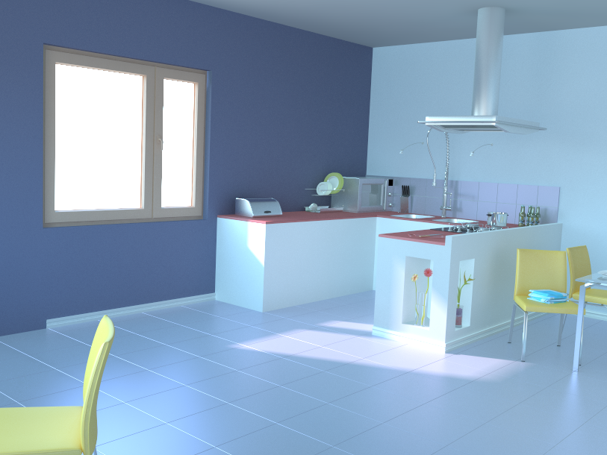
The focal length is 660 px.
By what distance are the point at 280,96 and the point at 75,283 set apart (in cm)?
257

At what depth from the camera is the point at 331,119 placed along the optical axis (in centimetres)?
679

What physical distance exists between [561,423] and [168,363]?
2.24m

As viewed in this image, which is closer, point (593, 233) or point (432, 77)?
point (593, 233)

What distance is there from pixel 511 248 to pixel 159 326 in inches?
109

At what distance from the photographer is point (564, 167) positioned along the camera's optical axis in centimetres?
586

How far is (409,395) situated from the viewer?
3658mm

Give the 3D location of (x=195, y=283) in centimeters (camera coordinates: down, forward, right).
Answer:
(48, 568, -92)

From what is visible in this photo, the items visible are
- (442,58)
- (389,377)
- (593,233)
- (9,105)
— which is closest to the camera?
(389,377)

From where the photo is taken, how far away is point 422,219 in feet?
20.4

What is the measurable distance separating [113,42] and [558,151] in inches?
153

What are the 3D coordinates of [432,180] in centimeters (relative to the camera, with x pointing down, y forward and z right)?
(-48, 675, 132)

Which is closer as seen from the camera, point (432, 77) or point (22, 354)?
point (22, 354)

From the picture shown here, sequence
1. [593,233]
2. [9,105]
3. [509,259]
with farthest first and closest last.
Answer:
1. [593,233]
2. [509,259]
3. [9,105]

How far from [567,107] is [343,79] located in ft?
7.30

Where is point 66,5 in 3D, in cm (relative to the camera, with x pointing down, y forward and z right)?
(-153, 456, -163)

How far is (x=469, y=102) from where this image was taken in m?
6.44

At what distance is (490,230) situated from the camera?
5281 mm

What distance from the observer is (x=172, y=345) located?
14.5ft

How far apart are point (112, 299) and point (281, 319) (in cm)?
131

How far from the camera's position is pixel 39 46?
445 cm

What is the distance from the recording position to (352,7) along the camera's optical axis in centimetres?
533

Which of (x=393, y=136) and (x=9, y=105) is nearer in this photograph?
(x=9, y=105)
